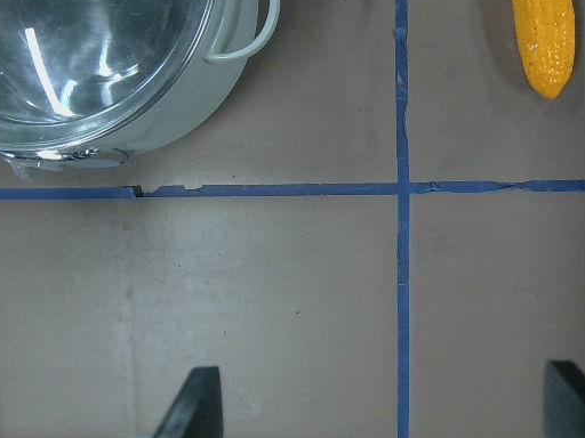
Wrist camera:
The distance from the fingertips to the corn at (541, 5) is 34.5 centimetres.
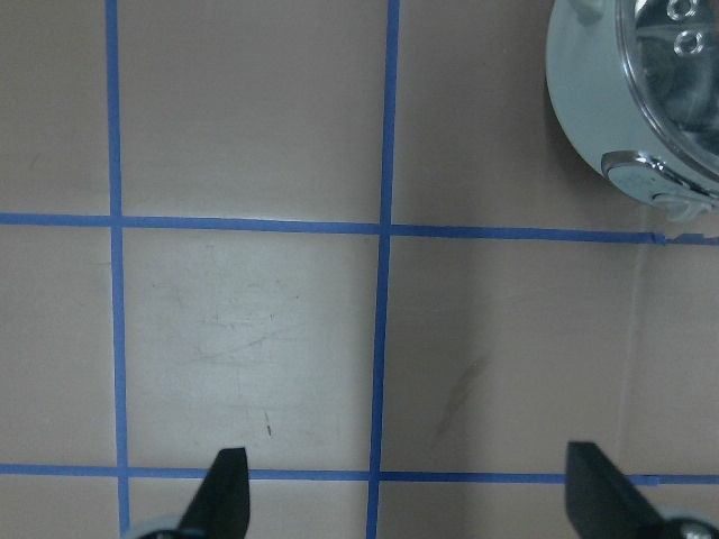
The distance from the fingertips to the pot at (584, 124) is 33.2 centimetres.
